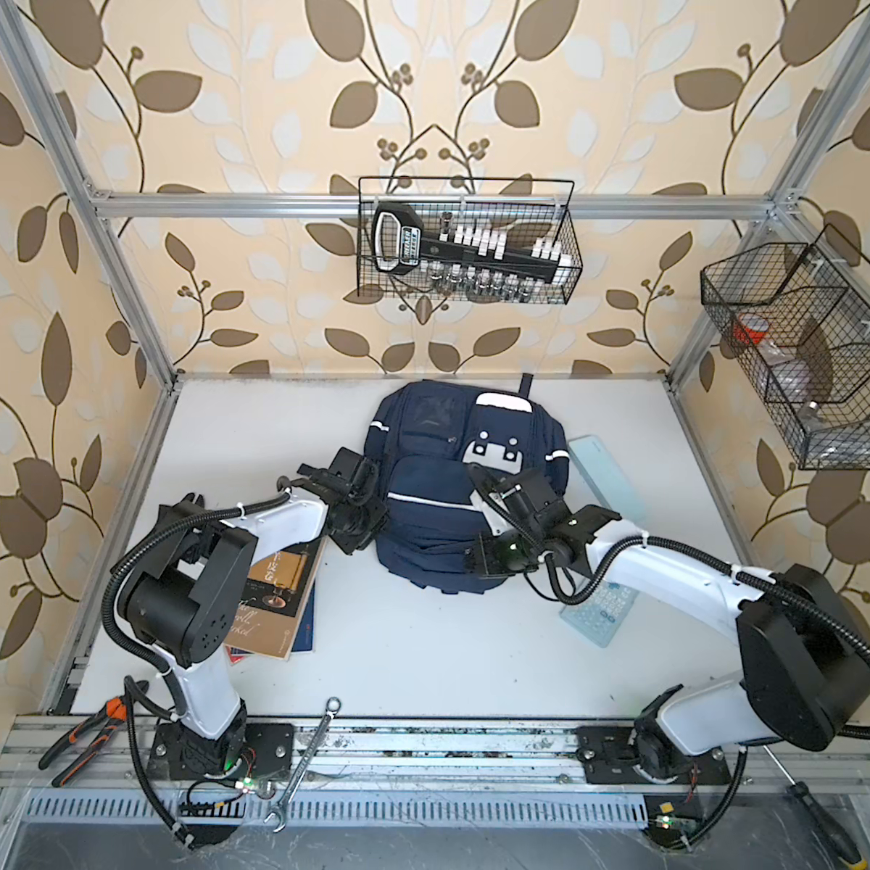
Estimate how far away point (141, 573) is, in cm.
50.1
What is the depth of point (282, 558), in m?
0.90
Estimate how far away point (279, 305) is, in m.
1.12
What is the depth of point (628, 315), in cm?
113.3
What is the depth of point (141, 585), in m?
0.50
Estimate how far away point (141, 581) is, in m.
0.50
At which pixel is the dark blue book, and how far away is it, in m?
(305, 631), 0.851 m
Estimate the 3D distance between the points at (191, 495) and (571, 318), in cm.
86.1
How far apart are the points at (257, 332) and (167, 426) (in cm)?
28.2
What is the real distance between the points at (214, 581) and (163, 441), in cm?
72.8
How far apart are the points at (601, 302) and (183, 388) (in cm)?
93.6
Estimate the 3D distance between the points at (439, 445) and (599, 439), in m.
0.33
